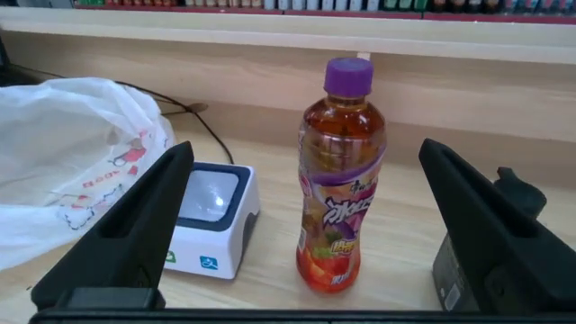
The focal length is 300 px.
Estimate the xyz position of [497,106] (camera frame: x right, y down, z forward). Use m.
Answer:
(0.352, -0.095, 0.490)

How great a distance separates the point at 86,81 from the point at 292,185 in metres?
0.39

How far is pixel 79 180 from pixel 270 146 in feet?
1.01

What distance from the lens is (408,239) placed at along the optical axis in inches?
13.83

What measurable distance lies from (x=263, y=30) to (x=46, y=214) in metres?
0.39

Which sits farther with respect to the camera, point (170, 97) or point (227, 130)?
point (170, 97)

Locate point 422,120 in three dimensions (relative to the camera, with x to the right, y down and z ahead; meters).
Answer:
(0.251, -0.079, 0.543)

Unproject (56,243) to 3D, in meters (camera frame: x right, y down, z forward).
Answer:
(-0.259, 0.090, 0.329)

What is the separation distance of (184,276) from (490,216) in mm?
311

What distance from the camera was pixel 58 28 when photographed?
550 millimetres

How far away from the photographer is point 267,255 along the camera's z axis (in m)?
0.34

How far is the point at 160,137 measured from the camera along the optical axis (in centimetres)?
45.7

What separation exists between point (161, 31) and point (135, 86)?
0.24 meters

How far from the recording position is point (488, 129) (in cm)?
51.8

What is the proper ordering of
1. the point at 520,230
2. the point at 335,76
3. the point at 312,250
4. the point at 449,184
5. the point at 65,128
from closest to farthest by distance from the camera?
1. the point at 520,230
2. the point at 449,184
3. the point at 335,76
4. the point at 312,250
5. the point at 65,128

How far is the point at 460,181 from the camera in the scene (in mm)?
96

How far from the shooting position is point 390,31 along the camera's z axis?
43.7cm

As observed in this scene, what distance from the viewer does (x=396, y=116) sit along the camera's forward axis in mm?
555

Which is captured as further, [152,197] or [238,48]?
[238,48]

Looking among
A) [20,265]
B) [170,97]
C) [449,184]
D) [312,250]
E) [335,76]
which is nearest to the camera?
[449,184]

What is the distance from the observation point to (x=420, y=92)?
1.679 ft

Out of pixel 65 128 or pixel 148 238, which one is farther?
pixel 65 128

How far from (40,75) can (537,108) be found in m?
1.11
